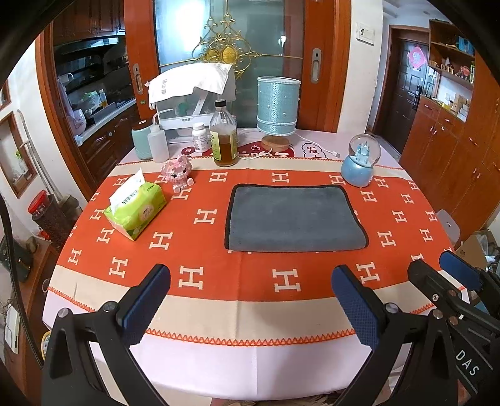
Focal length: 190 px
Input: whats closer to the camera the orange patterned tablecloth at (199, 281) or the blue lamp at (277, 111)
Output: The orange patterned tablecloth
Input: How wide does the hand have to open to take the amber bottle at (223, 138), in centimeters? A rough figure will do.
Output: Approximately 7 centimeters
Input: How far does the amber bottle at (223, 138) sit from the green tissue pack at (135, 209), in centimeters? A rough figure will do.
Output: Approximately 29 centimeters
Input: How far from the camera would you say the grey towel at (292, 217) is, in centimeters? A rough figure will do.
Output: Approximately 41 centimeters
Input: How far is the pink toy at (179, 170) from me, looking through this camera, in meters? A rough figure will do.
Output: Approximately 0.46 meters
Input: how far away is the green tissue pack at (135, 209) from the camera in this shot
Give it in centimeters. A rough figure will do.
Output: Approximately 36 centimeters
